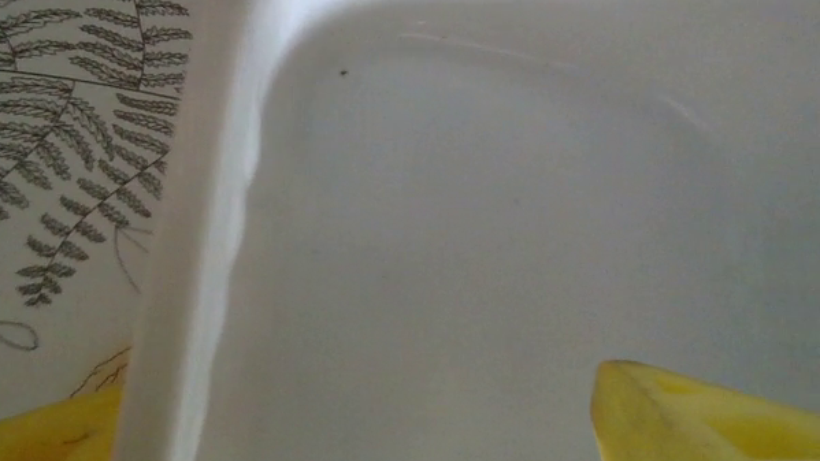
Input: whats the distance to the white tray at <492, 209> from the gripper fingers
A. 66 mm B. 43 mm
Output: A.
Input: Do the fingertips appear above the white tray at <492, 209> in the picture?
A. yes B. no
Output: B.
